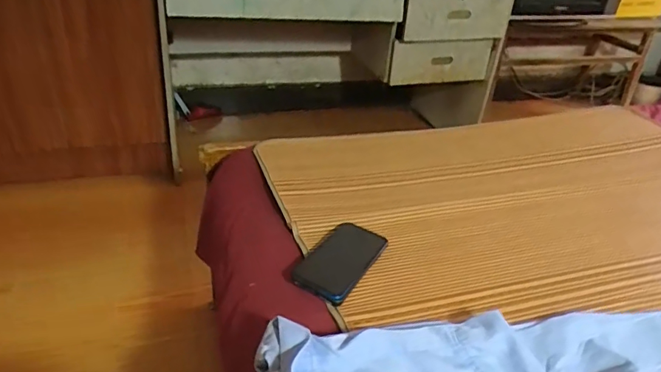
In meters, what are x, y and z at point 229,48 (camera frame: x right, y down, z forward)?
(-0.403, -0.549, 1.934)

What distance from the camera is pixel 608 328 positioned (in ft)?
1.978

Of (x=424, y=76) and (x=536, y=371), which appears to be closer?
(x=536, y=371)

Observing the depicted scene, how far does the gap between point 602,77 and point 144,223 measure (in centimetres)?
211.7

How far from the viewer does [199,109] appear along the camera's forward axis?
2.262 m

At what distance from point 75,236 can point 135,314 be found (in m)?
0.485

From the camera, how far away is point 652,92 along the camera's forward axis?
7.226 feet

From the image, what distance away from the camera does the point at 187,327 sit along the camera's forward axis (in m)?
1.156

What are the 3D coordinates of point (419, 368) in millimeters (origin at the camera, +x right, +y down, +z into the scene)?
(96, 197, 521)

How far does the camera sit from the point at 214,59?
6.722ft

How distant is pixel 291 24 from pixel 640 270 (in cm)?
123.6

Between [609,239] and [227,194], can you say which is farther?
[227,194]

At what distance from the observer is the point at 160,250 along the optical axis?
1473mm

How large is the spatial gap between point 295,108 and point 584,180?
5.307 feet

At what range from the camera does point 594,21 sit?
5.833 ft

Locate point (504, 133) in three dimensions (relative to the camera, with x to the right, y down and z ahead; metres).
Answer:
(0.405, -0.122, 1.123)

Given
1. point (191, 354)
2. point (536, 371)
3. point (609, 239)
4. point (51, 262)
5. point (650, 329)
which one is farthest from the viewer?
point (51, 262)

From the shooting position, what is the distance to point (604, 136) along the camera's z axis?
1.088m

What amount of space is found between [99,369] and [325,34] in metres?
1.217

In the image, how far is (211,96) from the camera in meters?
2.276

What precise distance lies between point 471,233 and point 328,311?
0.289 m

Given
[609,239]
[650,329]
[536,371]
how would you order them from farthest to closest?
1. [609,239]
2. [650,329]
3. [536,371]

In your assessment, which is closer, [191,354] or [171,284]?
[191,354]
